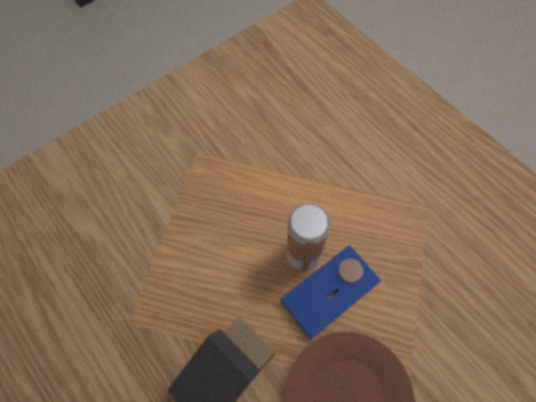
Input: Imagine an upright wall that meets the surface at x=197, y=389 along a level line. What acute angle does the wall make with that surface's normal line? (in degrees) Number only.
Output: 33
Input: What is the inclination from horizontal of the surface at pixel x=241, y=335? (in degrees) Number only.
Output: 0
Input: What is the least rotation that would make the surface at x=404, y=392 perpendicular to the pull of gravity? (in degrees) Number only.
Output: 15
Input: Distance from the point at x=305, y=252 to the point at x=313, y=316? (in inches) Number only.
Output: 4.0
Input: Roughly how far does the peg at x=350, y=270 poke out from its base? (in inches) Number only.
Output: 0.3
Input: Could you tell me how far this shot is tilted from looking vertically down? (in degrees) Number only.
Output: 25
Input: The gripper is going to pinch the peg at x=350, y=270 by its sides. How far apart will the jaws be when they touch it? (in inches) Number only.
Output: 1.4
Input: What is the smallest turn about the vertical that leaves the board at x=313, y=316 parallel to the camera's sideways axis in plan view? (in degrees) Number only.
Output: 37
